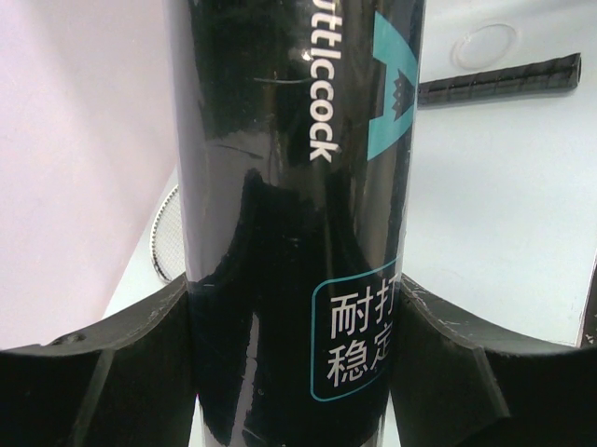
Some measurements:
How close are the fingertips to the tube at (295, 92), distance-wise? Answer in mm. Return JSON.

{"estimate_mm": 90}

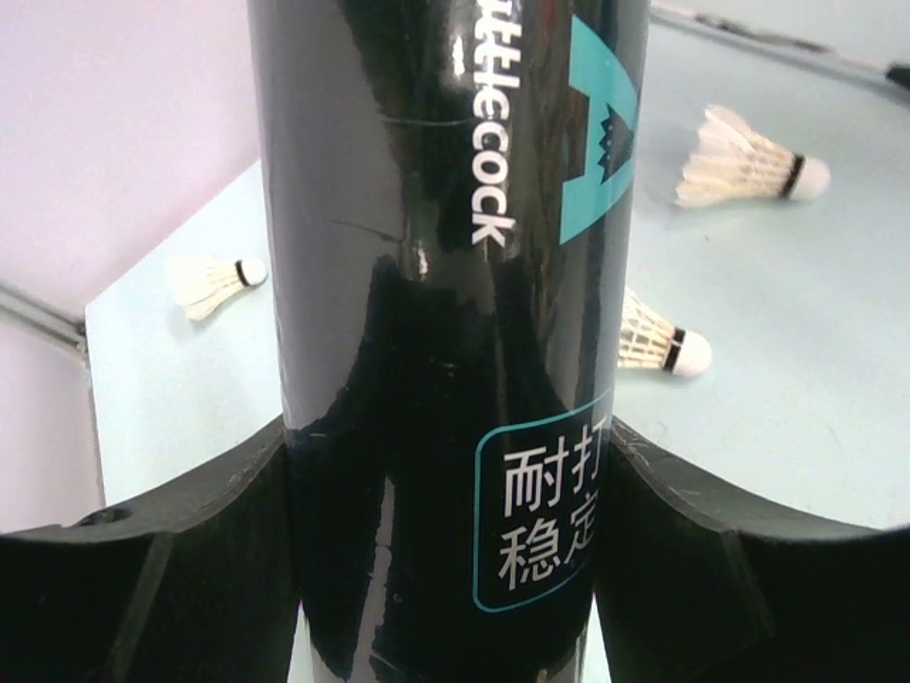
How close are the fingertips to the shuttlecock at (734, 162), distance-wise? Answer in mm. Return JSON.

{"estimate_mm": 287}

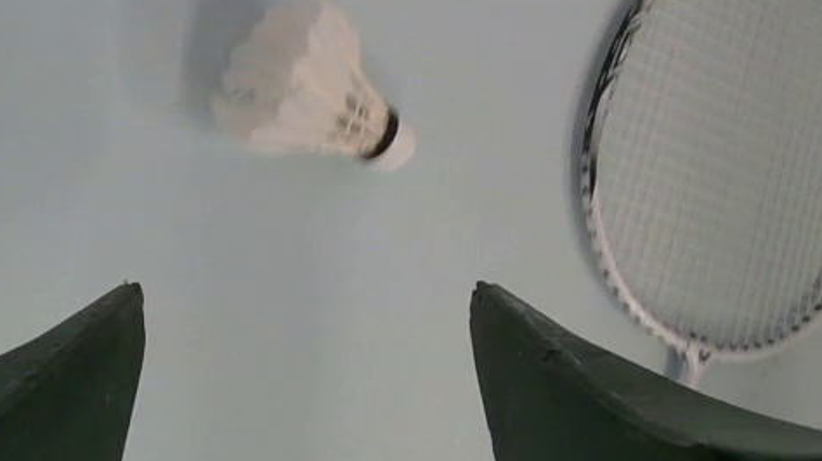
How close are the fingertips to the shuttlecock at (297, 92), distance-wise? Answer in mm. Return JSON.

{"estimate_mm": 112}

